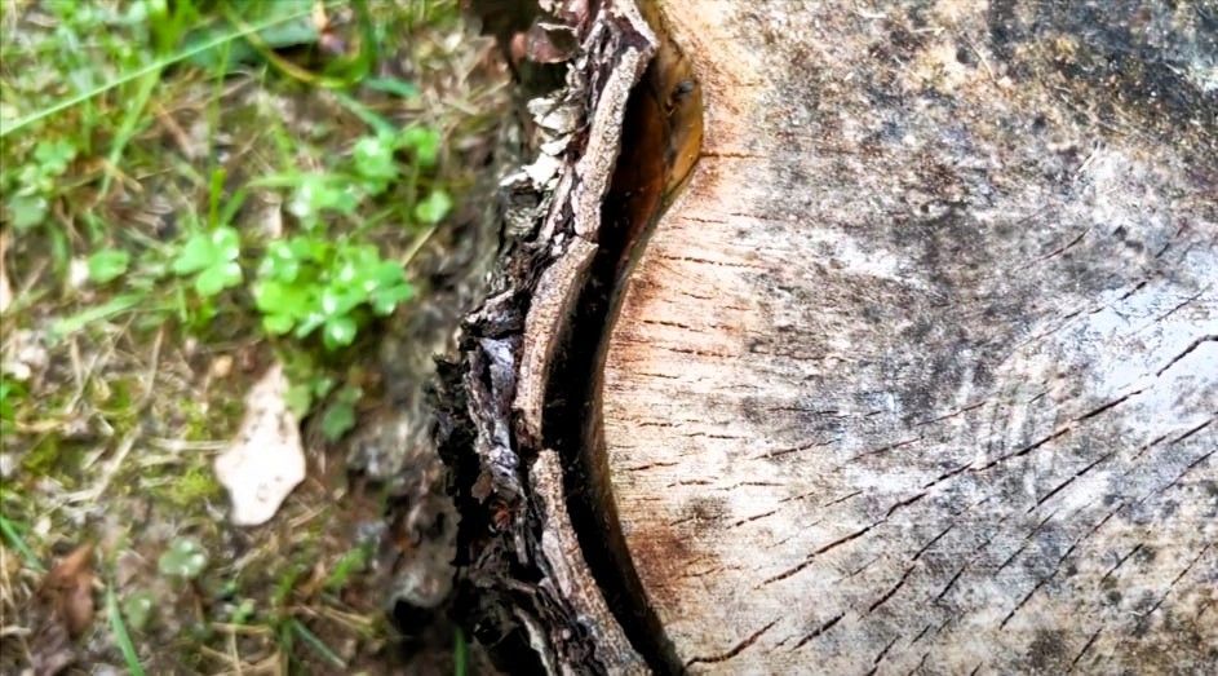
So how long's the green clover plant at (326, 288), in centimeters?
about 5.1 centimeters
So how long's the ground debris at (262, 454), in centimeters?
about 5.2 centimeters
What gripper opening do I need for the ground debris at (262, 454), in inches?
about 1.0 inches
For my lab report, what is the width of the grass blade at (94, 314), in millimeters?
about 5 millimeters
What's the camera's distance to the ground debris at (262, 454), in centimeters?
about 48.4 centimeters
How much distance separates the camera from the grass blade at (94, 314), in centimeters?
about 49.7 centimeters
